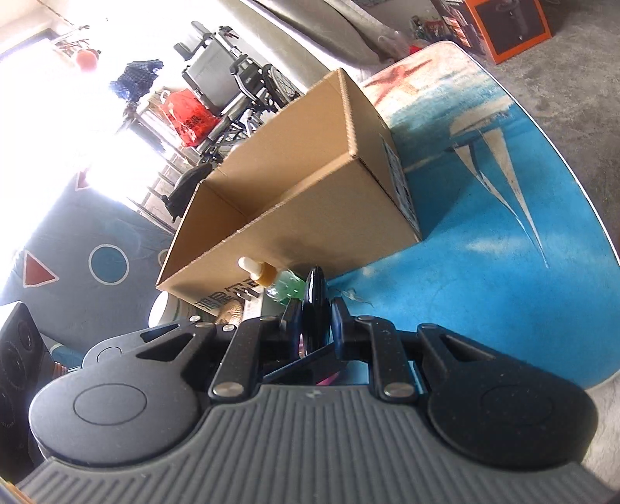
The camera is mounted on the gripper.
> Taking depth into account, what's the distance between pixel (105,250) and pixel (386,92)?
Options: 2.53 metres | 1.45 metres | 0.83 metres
1.45 metres
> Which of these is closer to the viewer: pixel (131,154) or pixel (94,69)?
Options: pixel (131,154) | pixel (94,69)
pixel (94,69)
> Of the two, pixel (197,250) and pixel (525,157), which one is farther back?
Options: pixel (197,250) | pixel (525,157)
pixel (197,250)
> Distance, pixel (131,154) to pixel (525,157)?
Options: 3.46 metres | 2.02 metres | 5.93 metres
2.02 metres
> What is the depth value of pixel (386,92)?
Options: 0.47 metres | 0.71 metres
0.47 metres
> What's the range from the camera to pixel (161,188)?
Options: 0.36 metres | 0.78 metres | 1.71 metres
1.71 metres
